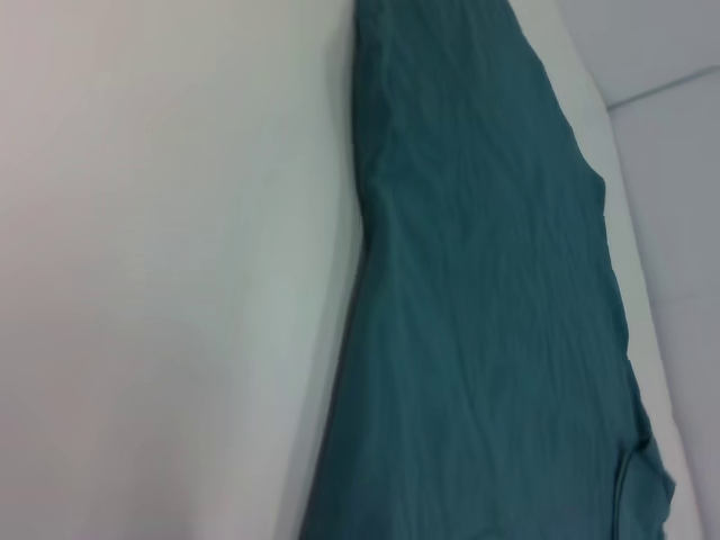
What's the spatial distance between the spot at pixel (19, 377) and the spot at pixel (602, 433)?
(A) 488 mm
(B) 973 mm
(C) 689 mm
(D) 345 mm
A
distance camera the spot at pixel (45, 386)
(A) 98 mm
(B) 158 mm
B
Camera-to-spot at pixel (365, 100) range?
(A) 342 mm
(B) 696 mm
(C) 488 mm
A
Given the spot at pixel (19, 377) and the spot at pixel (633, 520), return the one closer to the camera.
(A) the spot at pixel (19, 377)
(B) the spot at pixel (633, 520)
A
